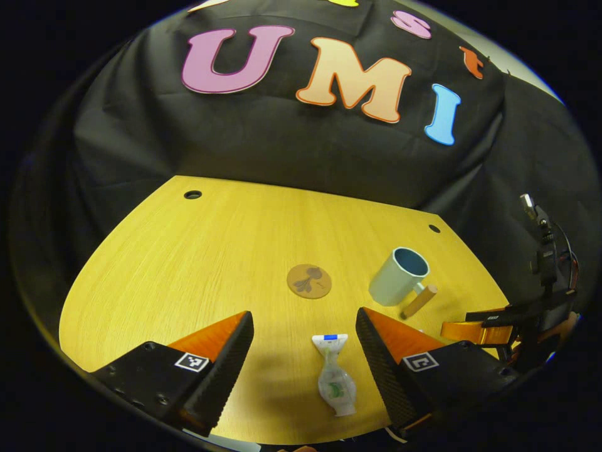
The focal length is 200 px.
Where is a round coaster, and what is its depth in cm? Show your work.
Pixel: (309, 280)
Edge pixels: (286, 281), (331, 281)
Size in the image = 331 - 286 = 45 px
True size ≈ 8.2 cm
Distance = focal length * true size / size in the image = 200 * 8.2 / 45 = 36.4 cm
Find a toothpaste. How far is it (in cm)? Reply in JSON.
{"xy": [333, 377], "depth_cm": 19.2}
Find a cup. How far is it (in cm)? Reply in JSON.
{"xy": [399, 275], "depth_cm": 28.4}
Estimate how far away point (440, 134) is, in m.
0.532
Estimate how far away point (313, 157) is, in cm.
58.9
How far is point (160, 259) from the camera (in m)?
0.300
